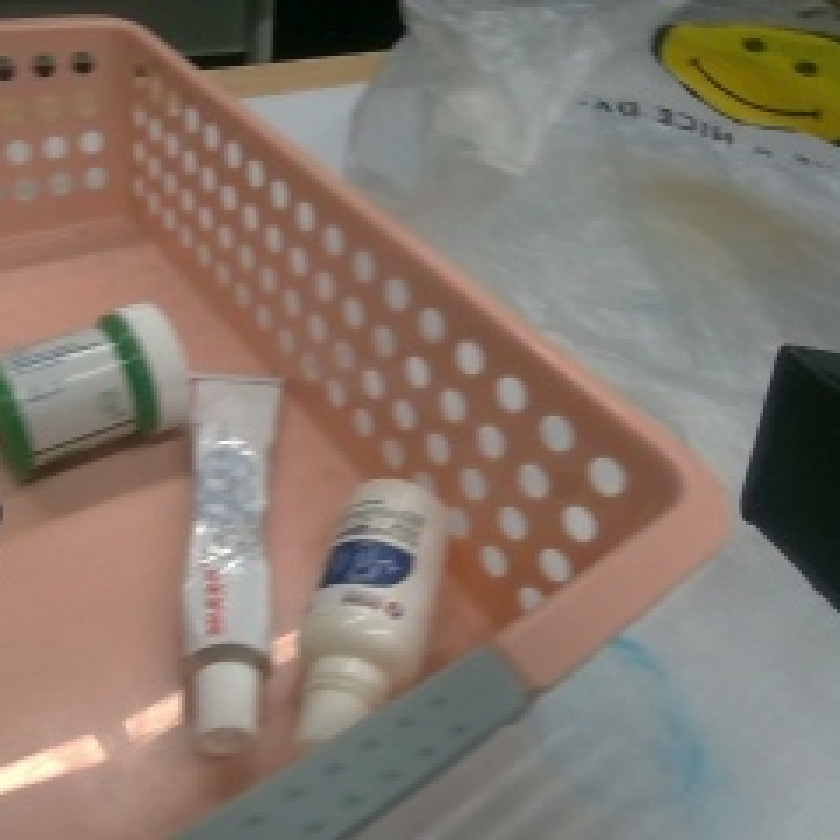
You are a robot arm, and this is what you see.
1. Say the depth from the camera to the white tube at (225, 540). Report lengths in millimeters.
About 200 millimeters.
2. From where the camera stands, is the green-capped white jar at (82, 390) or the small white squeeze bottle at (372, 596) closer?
The small white squeeze bottle is nearer the lens.
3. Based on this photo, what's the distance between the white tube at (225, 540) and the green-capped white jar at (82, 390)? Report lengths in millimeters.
About 59 millimeters.
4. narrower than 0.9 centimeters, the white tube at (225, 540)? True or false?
false
